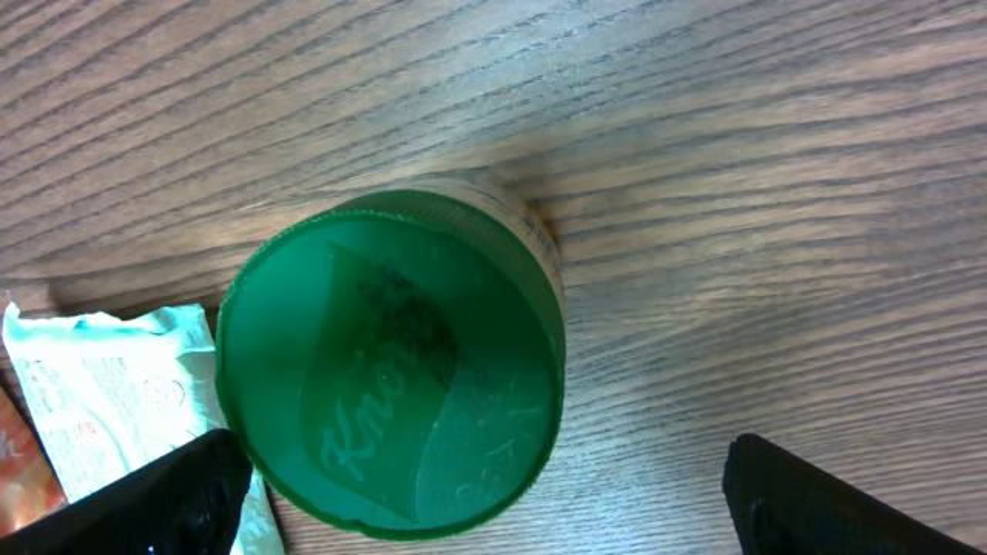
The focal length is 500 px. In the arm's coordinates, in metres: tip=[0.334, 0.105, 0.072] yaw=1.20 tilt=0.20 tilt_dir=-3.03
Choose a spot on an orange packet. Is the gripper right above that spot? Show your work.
Orange packet: pixel (33, 495)
Going straight down, the gripper lands at: (488, 458)
Error right in the picture: about -0.192 m
Error up in the picture: about -0.081 m
Picture right, in the arm's axes = (cos(yaw), sin(yaw)) = (cos(1.20), sin(1.20)) = (0.362, 0.932)
Picture up, in the arm's axes = (-sin(yaw), cos(yaw)) = (-0.932, 0.362)
Move = error right * picture right + error up * picture up = -0.192 * (0.362, 0.932) + (-0.081) * (-0.932, 0.362) = (0.006, -0.208) m
New position = tip + move = (0.334, 0.105) + (0.006, -0.208) = (0.340, -0.103) m
Length of the move = sqrt(0.006^2 + (-0.208)^2) = 0.208 m
Lined up (within 0.02 m)? 0.208 >= 0.02, so no
